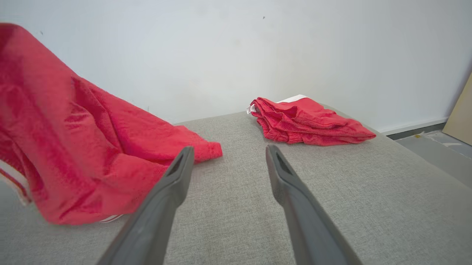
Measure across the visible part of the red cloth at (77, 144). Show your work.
Physical span ≈ 15.1 cm
Endpoints: (39, 210), (108, 93)
Apparent span = sqrt((108 - 39)^2 + (210 - 93)^2) = 136 px
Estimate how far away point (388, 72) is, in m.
0.618
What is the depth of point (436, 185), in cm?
20.4
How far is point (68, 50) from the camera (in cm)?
43.9
